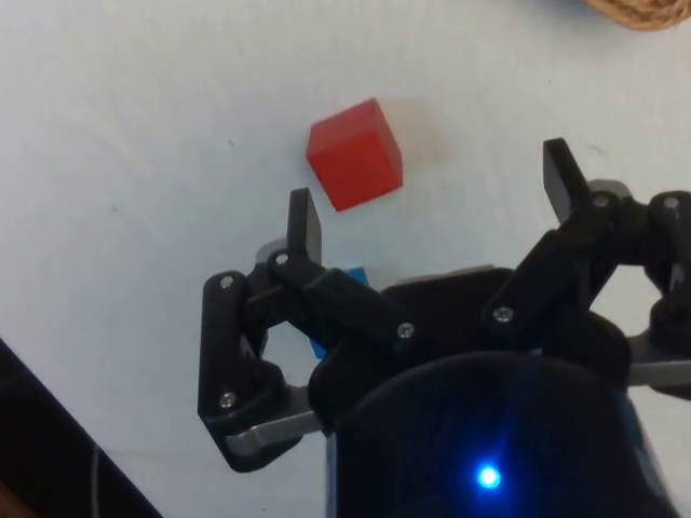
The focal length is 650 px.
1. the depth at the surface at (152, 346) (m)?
Around 0.600 m
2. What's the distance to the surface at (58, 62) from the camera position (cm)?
Around 44.5 cm
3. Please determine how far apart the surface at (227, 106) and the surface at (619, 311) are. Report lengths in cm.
Around 35.5 cm
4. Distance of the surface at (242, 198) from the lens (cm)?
Around 50.1 cm
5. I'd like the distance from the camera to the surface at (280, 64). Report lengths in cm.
Around 43.8 cm
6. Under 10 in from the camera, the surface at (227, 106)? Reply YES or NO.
NO
